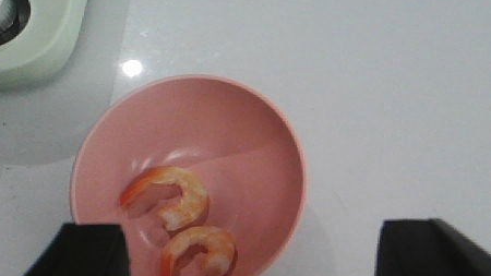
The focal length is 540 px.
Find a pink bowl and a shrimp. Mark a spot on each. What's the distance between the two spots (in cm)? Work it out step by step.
Pink bowl: at (204, 123), depth ≈ 35.7 cm
Shrimp: at (155, 183), depth ≈ 35.2 cm
Gap in the image plane ≈ 5.1 cm
Depth gap = 35.7 - 35.2 = 0.5 cm
Distance = √(gap in the image plane² + depth gap²) = √(5.1² + 0.5²) = 5.1 cm
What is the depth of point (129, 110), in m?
0.333
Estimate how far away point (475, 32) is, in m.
0.412
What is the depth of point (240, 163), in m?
0.359
